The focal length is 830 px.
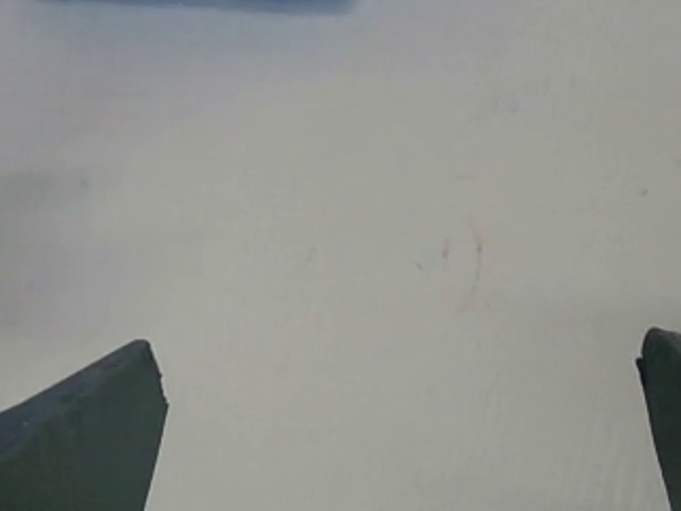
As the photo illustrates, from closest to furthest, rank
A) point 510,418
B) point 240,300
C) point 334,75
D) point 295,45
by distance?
1. point 510,418
2. point 240,300
3. point 334,75
4. point 295,45

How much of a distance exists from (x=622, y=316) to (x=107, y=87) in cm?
43.4

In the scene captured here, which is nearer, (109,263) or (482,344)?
(482,344)

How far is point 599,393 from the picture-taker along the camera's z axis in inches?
11.08

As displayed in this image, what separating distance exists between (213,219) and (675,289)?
25.9 centimetres

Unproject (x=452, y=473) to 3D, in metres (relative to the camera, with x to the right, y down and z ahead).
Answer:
(0.042, 0.081, 0.304)

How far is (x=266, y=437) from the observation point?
0.368 meters

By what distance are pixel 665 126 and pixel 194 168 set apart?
27.7 centimetres

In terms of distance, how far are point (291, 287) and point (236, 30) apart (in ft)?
0.680

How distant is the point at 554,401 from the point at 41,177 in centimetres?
43.9

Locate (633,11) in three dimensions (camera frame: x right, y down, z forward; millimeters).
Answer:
(125, -104, 343)

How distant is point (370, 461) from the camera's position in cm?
33.0

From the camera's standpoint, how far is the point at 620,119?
0.324m

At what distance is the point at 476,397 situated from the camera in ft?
1.022

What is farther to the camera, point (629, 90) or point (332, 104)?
point (332, 104)

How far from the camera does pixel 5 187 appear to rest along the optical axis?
2.072 feet

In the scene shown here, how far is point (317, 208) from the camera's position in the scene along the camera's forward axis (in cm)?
41.1

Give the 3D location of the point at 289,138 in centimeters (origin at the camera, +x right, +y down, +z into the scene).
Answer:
(-2.6, -6.3, 44.8)

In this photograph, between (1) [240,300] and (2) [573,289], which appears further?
(1) [240,300]

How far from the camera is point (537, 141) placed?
1.130ft

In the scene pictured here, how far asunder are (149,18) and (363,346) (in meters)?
0.361

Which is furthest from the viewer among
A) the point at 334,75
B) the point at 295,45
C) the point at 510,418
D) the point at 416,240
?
the point at 295,45

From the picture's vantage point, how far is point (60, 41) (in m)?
0.685
